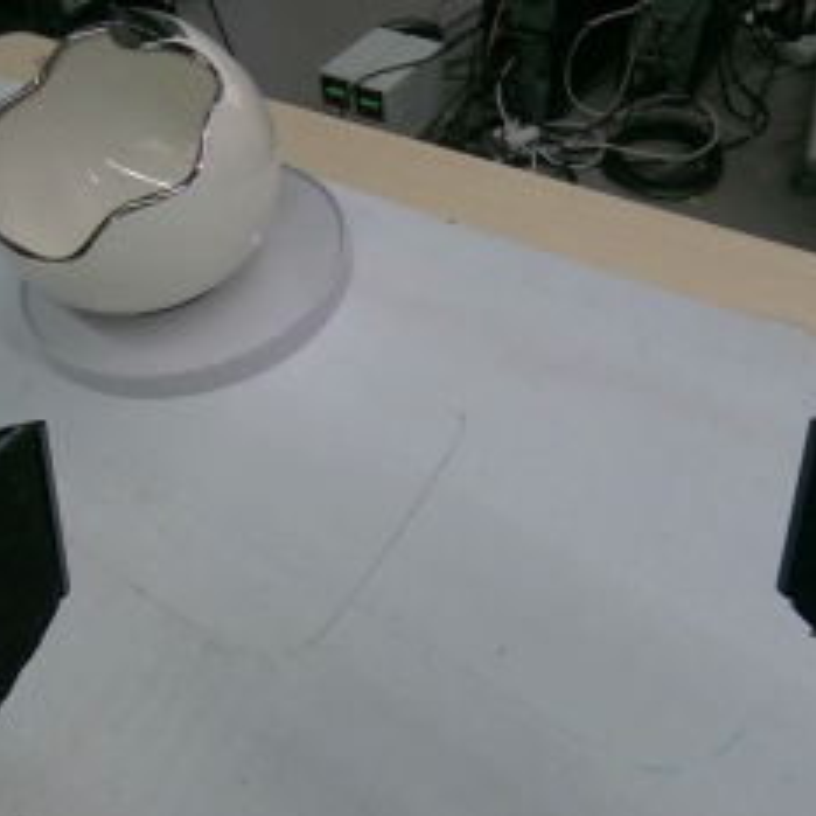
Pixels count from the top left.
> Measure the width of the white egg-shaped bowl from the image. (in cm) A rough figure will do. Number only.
12
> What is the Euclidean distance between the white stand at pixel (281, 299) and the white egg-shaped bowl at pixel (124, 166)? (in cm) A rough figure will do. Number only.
11
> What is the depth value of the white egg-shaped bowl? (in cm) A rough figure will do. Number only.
38
